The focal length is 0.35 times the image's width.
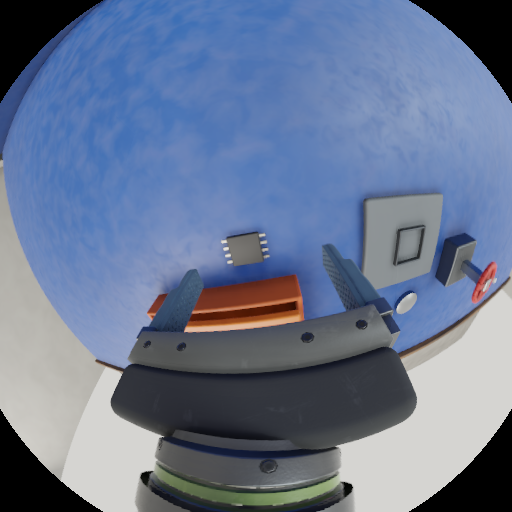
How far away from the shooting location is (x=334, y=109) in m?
0.17

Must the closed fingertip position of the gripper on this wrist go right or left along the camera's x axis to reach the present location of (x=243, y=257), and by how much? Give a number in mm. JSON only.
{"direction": "left", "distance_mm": 22}

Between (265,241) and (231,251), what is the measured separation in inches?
2.12

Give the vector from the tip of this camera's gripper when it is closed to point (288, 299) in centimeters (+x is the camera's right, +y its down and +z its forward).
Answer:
(4.4, 5.2, 9.2)

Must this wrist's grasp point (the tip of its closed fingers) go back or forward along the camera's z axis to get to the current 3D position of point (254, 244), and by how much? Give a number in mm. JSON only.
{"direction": "forward", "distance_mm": 111}

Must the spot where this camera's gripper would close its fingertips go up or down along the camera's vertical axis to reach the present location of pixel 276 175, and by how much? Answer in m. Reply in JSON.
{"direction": "up", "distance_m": 0.118}

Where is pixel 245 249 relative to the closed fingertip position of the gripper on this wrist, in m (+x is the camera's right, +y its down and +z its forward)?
(-0.018, -0.019, 0.115)

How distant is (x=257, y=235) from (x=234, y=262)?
0.06 meters

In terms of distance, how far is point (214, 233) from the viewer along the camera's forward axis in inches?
10.57

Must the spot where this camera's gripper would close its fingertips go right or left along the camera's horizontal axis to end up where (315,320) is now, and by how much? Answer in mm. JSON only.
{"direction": "right", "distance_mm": 20}

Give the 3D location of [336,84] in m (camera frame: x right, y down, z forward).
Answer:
(0.113, -0.241, 0.151)

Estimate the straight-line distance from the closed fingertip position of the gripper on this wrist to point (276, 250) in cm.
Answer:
12.8

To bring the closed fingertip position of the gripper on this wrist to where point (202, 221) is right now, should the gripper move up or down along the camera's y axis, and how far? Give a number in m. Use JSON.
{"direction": "up", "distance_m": 0.062}

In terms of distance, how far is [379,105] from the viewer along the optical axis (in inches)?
6.10

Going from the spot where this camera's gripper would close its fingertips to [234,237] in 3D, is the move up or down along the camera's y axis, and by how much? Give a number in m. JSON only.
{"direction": "up", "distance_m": 0.037}

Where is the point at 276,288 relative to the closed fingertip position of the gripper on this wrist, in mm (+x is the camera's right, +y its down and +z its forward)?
(29, 41, 119)

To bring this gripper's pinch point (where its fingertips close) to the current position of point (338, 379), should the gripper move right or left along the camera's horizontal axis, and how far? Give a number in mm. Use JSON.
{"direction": "right", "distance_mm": 21}

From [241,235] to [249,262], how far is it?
0.05m

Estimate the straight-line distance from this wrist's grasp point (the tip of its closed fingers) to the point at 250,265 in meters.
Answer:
0.14

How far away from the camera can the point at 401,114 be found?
0.15 m
